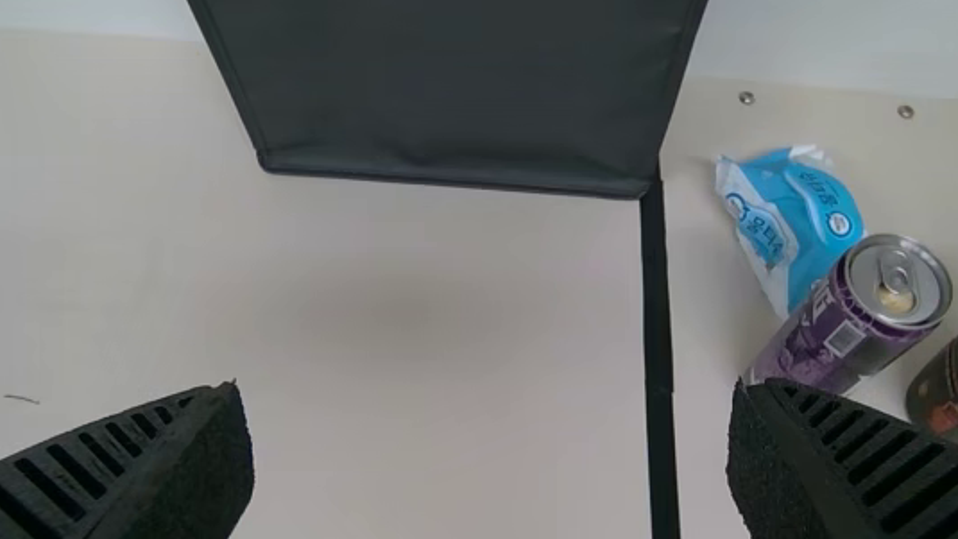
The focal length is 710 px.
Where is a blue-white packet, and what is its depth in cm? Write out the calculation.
Position in the image: (795, 213)
Endpoints: (742, 243), (848, 190)
Apparent span = √((848 - 742)² + (243 - 190)²) = 119 px
Physical span ≈ 7.9 cm
Depth = focal length × physical span / apparent span = 710 × 7.9 / 119 = 47.1 cm
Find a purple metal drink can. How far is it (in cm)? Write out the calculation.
Position in the image: (883, 298)
Endpoints: (811, 290), (886, 365)
Apparent span = √((886 - 811)² + (365 - 290)²) = 106 px
Physical span ≈ 5.3 cm
Depth = focal length × physical span / apparent span = 710 × 5.3 / 106 = 35.5 cm
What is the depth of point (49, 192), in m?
0.50
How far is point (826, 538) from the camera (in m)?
0.08
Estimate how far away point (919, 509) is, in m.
0.08
